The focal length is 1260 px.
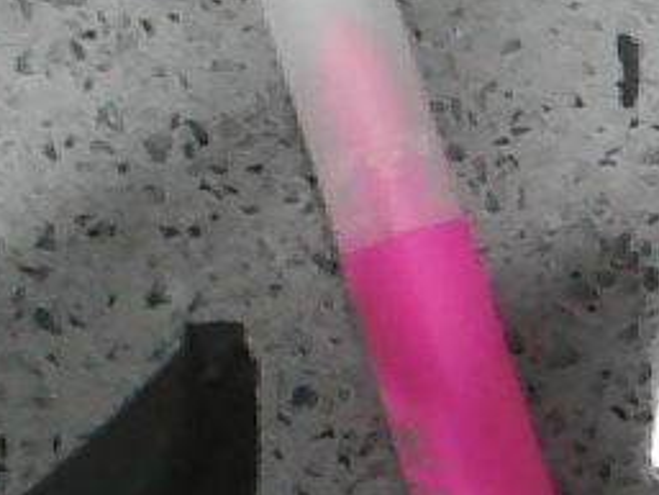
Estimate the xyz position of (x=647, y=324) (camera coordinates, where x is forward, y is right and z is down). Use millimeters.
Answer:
(155, 39, 10)

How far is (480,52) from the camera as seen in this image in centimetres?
15.6

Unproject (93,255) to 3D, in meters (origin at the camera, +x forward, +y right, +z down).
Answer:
(0.157, -0.028, 0.000)

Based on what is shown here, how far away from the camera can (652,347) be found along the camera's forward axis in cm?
15.5

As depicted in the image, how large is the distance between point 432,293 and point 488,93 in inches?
1.12

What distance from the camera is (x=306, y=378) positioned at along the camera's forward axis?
15.7 cm

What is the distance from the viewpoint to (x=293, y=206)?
0.157 metres

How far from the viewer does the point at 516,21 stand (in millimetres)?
156

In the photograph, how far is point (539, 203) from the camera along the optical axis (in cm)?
15.6

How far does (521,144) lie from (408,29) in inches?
0.80

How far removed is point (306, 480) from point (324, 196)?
34 millimetres

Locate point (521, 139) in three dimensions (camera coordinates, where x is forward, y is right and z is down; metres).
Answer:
(0.156, 0.024, -0.013)

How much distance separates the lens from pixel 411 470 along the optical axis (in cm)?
14.8

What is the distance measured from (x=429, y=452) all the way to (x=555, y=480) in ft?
0.065

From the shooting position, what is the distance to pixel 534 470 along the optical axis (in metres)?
0.145

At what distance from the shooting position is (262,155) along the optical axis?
0.516ft
